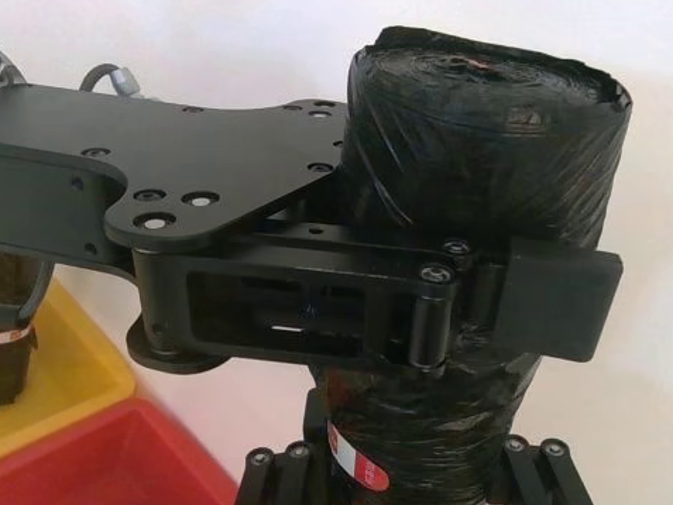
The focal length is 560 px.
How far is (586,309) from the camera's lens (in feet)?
0.312

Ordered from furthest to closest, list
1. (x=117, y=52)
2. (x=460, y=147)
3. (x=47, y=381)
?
(x=47, y=381) > (x=117, y=52) > (x=460, y=147)

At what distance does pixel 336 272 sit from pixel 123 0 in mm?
285

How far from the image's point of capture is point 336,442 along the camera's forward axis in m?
0.136

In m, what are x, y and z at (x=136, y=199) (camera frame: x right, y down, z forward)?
(-0.032, -0.008, 0.093)

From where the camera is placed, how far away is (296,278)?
0.095 meters

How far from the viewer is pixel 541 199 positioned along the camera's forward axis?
0.090m

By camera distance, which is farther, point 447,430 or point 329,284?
point 447,430

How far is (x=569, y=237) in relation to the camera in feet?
0.310

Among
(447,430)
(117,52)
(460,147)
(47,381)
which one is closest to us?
(460,147)

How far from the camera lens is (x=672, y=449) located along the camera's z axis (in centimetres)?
20.0

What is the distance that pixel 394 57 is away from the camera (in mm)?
107

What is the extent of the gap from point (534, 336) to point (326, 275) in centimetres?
4.0

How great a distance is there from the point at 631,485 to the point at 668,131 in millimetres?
140

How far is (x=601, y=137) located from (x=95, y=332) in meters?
0.380

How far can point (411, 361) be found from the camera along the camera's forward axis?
9.8 cm

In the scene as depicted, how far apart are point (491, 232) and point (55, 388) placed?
39.6cm

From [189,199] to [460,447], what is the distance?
7.9 cm

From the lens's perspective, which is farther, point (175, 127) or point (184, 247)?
point (175, 127)

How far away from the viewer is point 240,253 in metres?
0.086

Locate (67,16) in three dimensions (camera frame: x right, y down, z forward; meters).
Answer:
(-0.156, -0.137, 0.342)

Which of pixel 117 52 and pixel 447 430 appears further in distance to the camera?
pixel 117 52

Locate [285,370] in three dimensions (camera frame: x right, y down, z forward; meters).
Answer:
(-0.029, 0.067, 0.314)
